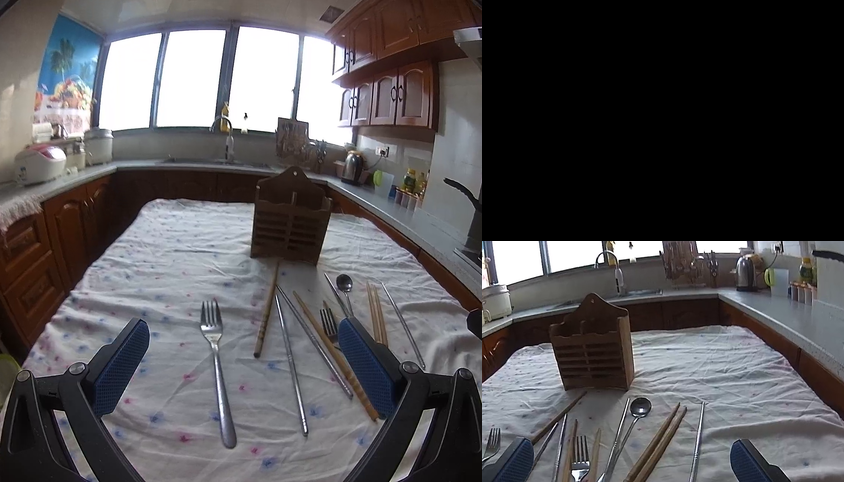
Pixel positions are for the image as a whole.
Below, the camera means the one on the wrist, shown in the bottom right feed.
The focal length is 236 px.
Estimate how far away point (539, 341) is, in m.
1.585
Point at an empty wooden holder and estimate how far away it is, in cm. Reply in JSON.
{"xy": [593, 353], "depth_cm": 44.2}
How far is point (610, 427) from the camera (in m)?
0.351
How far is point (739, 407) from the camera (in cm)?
34.4
